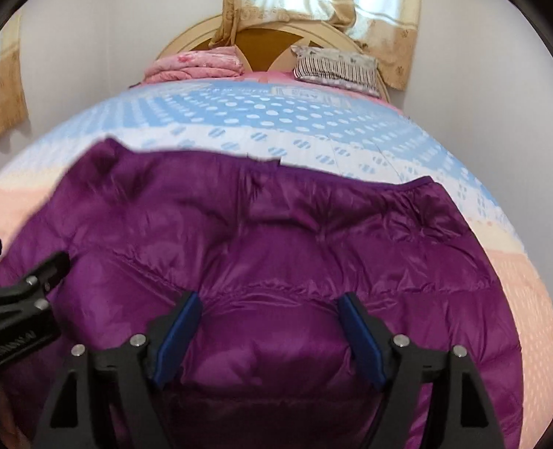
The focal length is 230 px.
Prompt: Along the viewing direction, how far away is pixel (237, 269) (m)?
Response: ~0.115 metres

Prompt: For this photo, is pixel (381, 61) or pixel (95, 319) closer to the camera?
Response: pixel (95, 319)

Prompt: Pixel (347, 374) is how far from the camera (m)?
Response: ~0.077 metres

Prompt: Tell me the distance from the camera to pixel (367, 142). In m, please.
Response: ~0.424 metres

Prompt: What distance separates pixel (261, 290) from the camera (m)?
Response: ~0.106 metres

Prompt: How far off is pixel (333, 301) from whoever took this picture (m)?
Response: ~0.108 metres

Prompt: How far does pixel (381, 61) sit from pixel (333, 301) (m)?
Response: ~1.809 metres

